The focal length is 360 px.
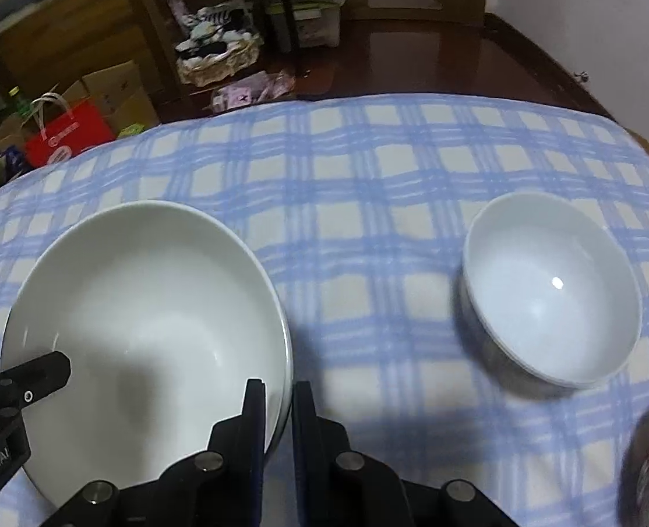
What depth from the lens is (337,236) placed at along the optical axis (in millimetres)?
232

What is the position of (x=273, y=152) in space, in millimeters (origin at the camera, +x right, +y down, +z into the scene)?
(-40, -91, 282)

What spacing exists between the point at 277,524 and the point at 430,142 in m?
0.283

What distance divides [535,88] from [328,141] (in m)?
1.474

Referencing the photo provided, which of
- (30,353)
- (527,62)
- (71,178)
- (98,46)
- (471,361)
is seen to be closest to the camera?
(30,353)

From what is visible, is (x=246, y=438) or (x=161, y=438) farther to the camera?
(x=161, y=438)

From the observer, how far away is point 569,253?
0.606 ft

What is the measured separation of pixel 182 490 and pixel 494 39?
215.3 centimetres

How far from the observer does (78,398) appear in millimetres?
140

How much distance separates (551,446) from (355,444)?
4.41 inches

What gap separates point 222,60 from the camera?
0.965 m

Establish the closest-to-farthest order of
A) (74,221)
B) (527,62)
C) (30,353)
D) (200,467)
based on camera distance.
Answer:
(200,467), (30,353), (74,221), (527,62)

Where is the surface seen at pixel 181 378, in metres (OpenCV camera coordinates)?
(-0.070, 0.057, 0.162)

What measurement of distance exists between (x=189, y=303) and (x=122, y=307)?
3.7 centimetres

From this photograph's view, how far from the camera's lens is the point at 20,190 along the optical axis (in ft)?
1.028

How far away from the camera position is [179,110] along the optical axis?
1111 mm

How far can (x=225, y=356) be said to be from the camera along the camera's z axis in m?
0.160

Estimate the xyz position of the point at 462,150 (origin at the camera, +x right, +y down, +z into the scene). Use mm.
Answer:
(112, -92, 266)

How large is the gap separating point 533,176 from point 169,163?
1.007 feet

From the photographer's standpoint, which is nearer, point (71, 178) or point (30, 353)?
point (30, 353)

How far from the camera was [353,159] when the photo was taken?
270 mm

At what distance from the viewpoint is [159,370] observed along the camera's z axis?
0.163 meters

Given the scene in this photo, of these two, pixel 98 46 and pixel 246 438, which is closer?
pixel 246 438
